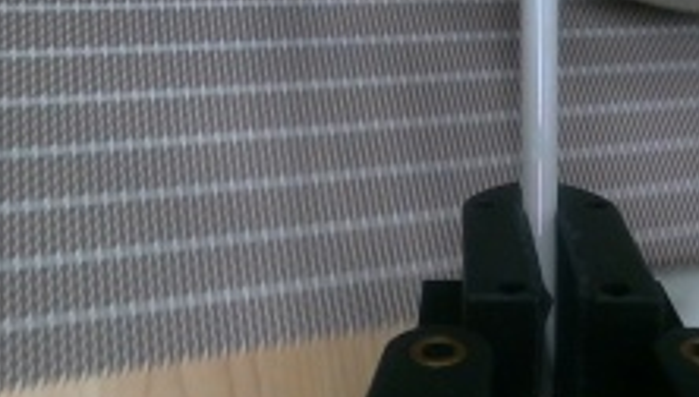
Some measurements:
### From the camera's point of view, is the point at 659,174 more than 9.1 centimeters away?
Yes.

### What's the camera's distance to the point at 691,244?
17.0 centimeters.

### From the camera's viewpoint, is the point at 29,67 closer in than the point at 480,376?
No.

